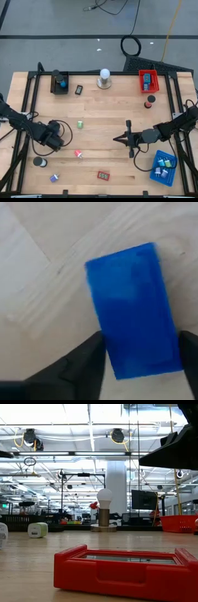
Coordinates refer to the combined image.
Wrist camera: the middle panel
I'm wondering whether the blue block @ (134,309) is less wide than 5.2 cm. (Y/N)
Y
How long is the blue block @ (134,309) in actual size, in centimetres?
6.0 cm
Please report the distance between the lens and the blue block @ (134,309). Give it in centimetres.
9.3 cm
